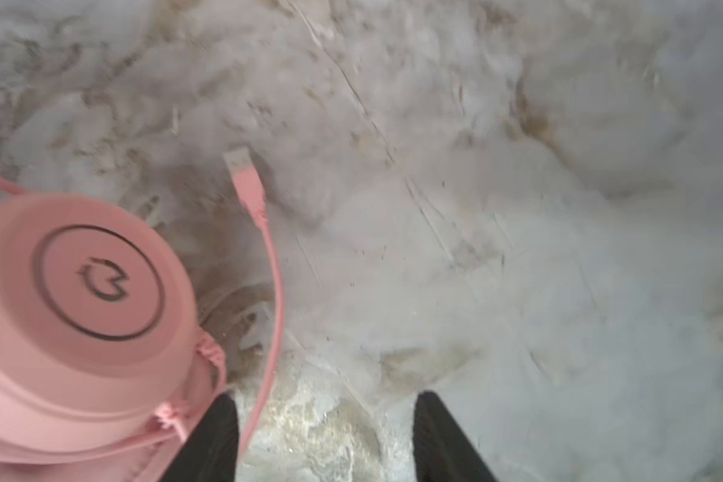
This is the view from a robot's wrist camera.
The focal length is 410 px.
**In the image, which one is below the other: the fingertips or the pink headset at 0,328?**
the fingertips

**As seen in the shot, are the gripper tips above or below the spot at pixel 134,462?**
above

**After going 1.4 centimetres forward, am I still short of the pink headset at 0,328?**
yes

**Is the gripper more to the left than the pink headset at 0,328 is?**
no

